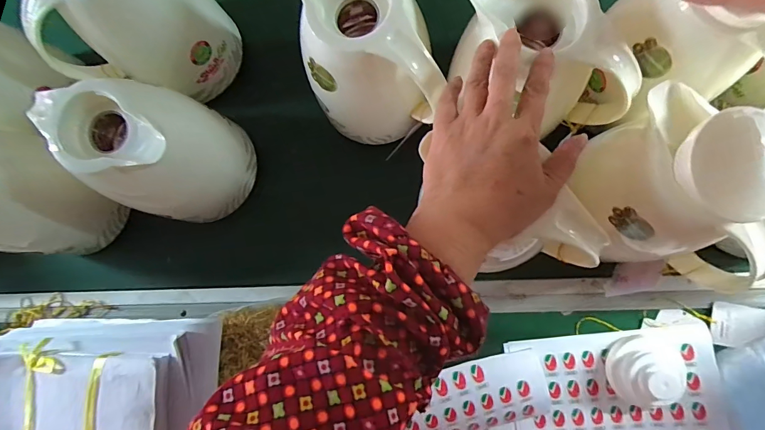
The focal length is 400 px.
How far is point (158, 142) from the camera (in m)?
0.370
